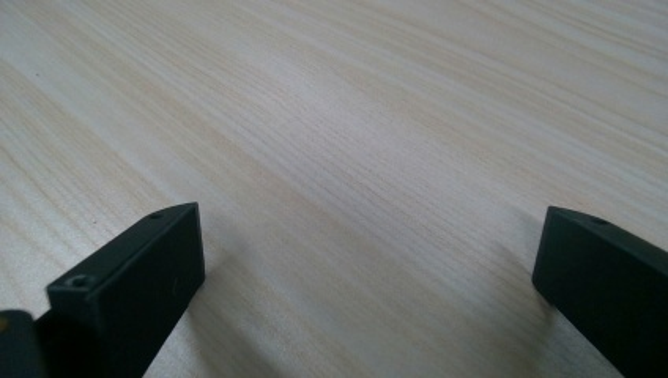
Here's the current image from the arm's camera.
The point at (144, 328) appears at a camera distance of 6.1 cm.
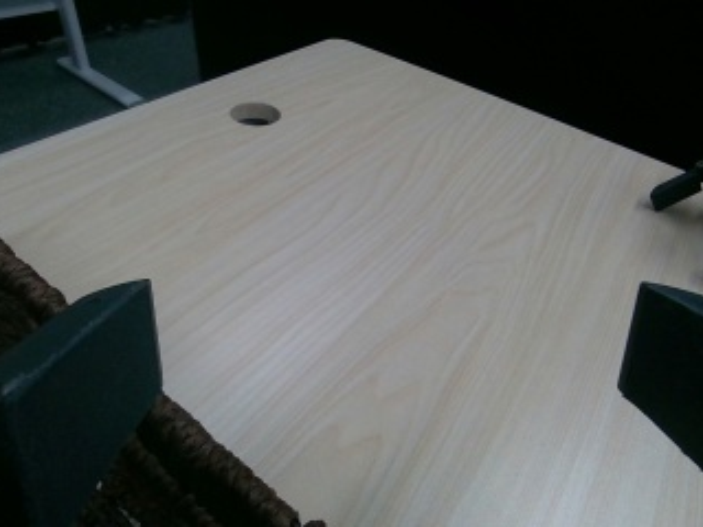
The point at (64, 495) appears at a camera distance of 6.1 cm.
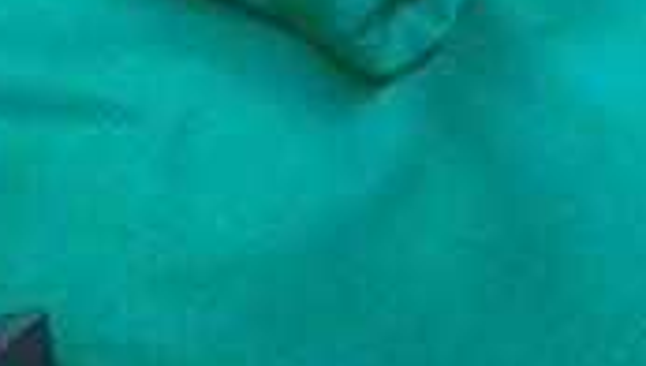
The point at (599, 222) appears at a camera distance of 10.4 cm.
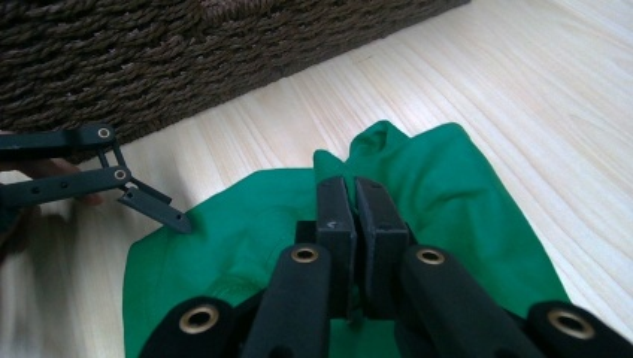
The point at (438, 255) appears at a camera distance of 7.0 cm.
